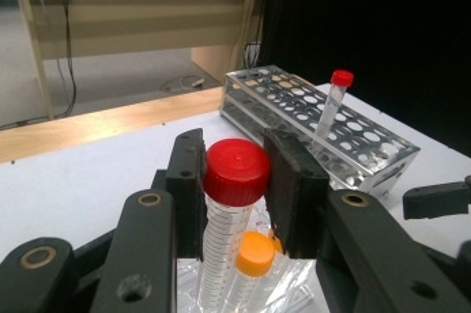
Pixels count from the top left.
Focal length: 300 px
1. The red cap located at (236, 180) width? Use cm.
2.0 cm
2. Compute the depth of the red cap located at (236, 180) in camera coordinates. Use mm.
93 mm
